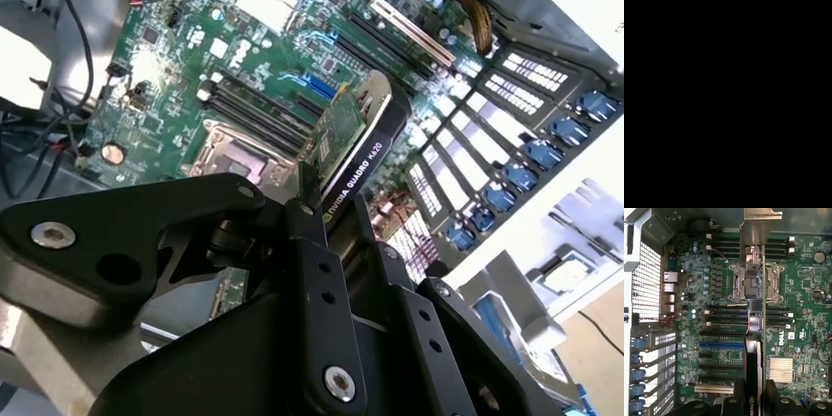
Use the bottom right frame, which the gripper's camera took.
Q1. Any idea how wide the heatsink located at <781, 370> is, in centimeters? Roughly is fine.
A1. About 4 cm across.

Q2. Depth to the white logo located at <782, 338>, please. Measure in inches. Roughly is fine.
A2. 15 in, roughly.

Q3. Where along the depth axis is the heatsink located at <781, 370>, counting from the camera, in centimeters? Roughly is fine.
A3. About 38 cm from the camera.

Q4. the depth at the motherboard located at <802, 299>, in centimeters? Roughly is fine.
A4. It's about 38 cm away.

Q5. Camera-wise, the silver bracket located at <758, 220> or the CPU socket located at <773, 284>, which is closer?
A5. The closer one is the silver bracket.

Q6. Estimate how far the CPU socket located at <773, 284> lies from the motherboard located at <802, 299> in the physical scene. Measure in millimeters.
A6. Straight line: 59 mm.

